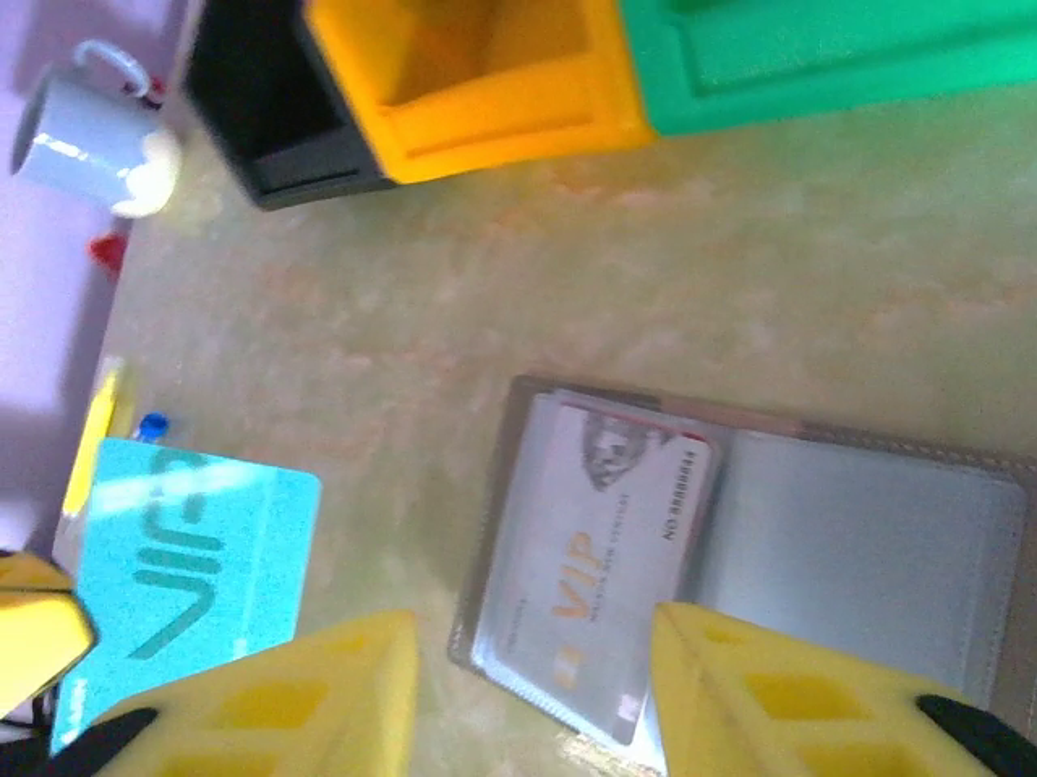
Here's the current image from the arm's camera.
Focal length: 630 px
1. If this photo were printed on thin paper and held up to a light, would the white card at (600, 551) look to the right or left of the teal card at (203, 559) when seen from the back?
Left.
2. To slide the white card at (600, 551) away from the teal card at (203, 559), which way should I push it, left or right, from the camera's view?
Right.
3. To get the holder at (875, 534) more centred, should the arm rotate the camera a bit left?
No.
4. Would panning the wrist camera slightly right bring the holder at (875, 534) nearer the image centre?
Yes.
